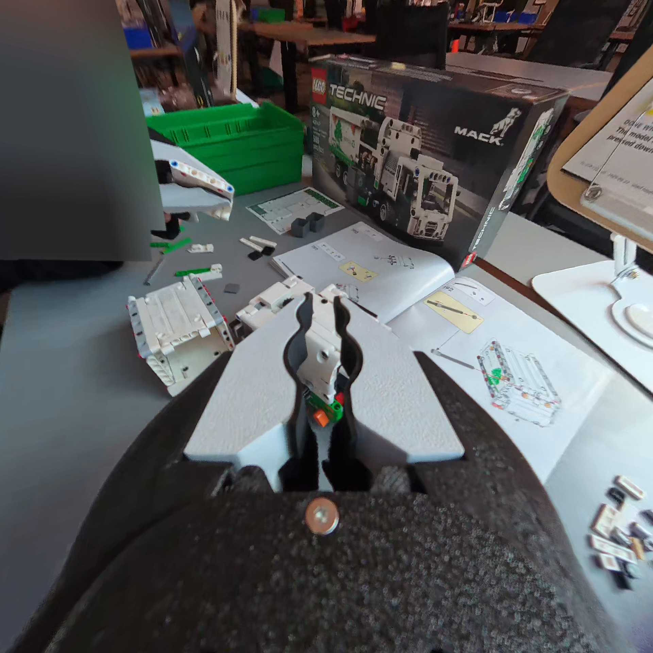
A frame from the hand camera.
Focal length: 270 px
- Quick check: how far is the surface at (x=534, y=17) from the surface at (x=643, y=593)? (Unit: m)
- 7.384 m.
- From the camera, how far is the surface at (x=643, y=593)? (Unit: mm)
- 176 mm.
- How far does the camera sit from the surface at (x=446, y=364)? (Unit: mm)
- 285 mm.
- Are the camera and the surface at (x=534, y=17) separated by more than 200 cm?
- Yes.
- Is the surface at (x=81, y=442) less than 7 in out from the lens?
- No.
